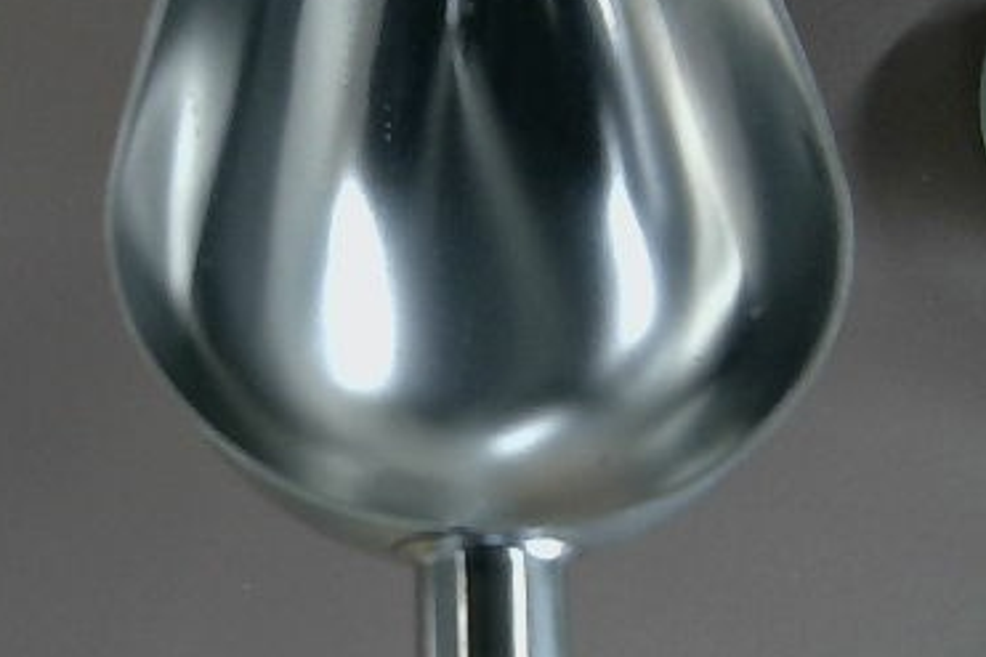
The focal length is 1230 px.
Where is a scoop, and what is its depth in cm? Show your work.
Pixel: (477, 200)
Edges: (192, 406), (782, 406)
Span in the image = 782 - 192 = 590 px
True span ≈ 5.7 cm
Distance = focal length * true span / span in the image = 1230 * 5.7 / 590 = 11.9 cm
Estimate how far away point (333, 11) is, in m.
0.116
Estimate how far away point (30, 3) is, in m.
0.419
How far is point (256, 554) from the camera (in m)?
0.411
